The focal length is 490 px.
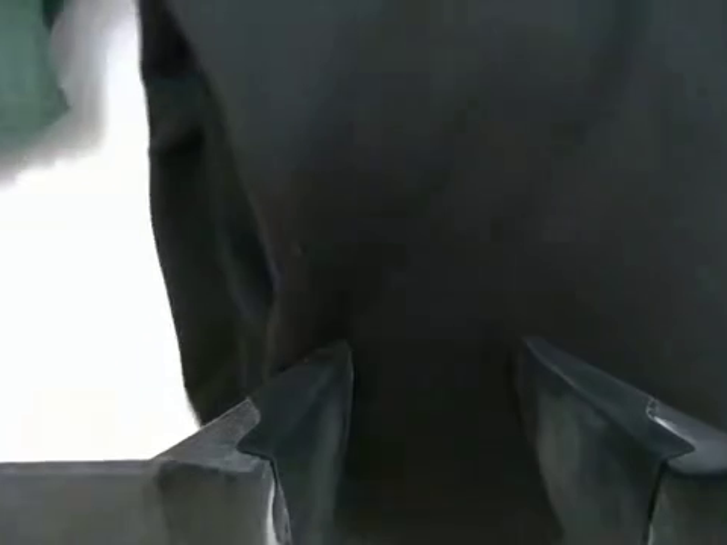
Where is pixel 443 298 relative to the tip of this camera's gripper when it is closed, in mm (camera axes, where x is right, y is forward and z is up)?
(9, 39, 12)

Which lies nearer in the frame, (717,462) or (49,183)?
(717,462)

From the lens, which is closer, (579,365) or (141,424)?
(579,365)

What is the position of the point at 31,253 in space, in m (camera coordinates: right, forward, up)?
(-0.106, 0.160, 0.006)

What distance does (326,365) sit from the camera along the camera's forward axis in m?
0.089

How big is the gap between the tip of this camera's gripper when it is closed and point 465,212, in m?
0.061

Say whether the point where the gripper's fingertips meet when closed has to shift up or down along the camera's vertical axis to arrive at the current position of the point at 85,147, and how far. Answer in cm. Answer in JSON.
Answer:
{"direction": "up", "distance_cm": 6.1}

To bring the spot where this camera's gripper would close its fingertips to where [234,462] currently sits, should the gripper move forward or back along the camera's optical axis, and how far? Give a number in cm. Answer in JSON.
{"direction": "back", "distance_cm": 5.2}

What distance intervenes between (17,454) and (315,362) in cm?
11.5

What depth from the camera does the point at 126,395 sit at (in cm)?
15.3

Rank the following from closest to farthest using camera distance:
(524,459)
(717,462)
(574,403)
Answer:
1. (717,462)
2. (574,403)
3. (524,459)

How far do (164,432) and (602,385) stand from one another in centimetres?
12.7

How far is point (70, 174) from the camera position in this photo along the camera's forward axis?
165 millimetres

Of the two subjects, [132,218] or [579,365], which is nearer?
[579,365]

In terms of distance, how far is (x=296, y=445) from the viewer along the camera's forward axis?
66mm

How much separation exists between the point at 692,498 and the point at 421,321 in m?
0.098

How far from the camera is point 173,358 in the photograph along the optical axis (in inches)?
6.10

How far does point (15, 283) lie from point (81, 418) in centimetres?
4.8

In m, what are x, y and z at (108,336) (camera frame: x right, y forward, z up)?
(-0.080, 0.156, -0.020)

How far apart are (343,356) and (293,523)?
0.036 meters

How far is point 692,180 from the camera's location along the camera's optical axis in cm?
15.7

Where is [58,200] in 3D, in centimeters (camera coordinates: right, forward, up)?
(-9.9, 16.4, 2.3)

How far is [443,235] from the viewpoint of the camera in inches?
5.93

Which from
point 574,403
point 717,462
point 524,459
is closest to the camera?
point 717,462

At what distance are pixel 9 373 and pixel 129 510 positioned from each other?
0.148 metres

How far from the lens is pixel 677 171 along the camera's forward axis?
15.7 cm

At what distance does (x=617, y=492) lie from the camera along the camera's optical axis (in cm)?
6.5
